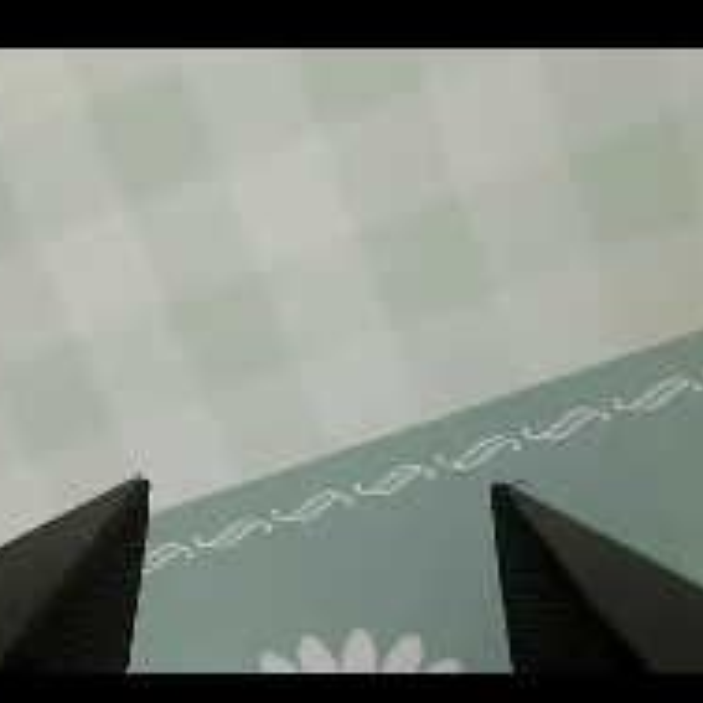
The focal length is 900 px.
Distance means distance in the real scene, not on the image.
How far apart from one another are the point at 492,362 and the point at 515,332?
0.046 feet

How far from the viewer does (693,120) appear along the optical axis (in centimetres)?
31.7

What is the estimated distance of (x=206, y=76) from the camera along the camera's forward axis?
324mm

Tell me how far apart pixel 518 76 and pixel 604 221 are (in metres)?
0.060

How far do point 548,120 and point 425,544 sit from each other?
16.9 cm

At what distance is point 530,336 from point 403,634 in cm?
13.4

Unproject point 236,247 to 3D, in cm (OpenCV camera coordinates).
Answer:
(-4.4, -3.9, 33.8)

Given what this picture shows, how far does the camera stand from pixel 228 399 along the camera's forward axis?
0.351 m

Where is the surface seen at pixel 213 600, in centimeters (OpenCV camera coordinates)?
(-5.7, 10.4, 37.0)

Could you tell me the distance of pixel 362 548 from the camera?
360 millimetres

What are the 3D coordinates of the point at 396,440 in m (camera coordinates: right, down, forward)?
(0.017, 0.035, 0.350)

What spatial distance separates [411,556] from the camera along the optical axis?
0.360 meters

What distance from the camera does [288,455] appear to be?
0.354 meters

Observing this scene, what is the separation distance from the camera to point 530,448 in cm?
34.8

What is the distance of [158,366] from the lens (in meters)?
0.350

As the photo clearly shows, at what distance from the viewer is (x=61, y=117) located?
0.331m

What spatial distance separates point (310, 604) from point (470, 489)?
0.271 ft

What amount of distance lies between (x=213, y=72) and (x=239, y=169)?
35mm
